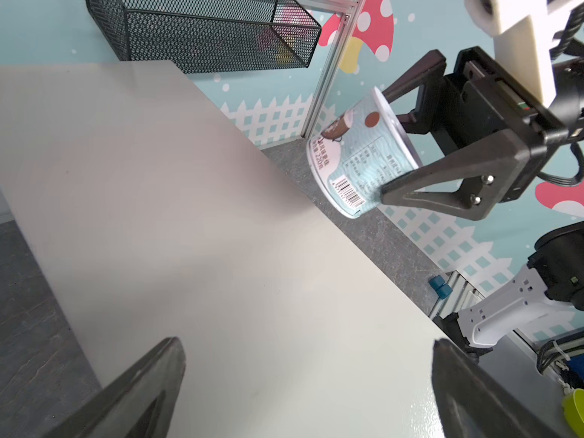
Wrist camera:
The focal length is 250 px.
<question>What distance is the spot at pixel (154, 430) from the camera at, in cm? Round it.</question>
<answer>9 cm, roughly.</answer>
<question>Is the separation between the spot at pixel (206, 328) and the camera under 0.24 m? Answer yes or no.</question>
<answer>yes</answer>
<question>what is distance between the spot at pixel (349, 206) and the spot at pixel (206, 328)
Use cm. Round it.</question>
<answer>Looks like 13 cm.</answer>
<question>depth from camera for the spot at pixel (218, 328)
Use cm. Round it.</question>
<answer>It's 18 cm away.</answer>
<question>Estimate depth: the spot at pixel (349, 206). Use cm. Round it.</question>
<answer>The camera is 19 cm from the spot at pixel (349, 206).</answer>
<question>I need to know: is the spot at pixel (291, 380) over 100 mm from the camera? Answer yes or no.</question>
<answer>yes</answer>
